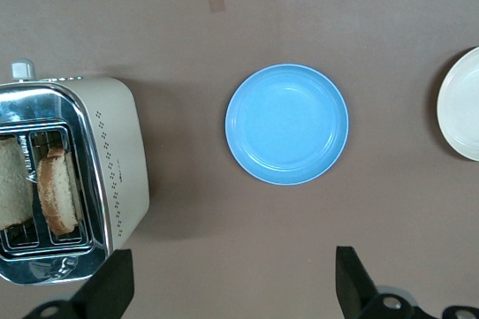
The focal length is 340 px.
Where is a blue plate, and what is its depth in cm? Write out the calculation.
Pixel: (287, 120)
Opposite edges: (225, 124), (348, 124)
Size in the image = 348 - 225 = 123 px
Real size ≈ 20.0 cm
Distance from the camera = focal length · real size / size in the image = 340 · 20.0 / 123 = 55.3 cm
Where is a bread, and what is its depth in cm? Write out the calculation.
Pixel: (3, 193)
Opposite edges: (2, 140), (2, 228)
Size in the image = 228 - 140 = 88 px
Real size ≈ 10.0 cm
Distance from the camera = focal length · real size / size in the image = 340 · 10.0 / 88 = 38.6 cm
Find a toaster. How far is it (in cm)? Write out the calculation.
Pixel: (85, 116)
Opposite edges: (52, 78), (71, 280)
Size in the image = √((71 - 52)² + (280 - 78)²) = 203 px
Real size ≈ 24.9 cm
Distance from the camera = focal length · real size / size in the image = 340 · 24.9 / 203 = 41.7 cm
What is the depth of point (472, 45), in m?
0.560
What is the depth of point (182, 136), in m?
0.578
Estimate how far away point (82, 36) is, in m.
0.547
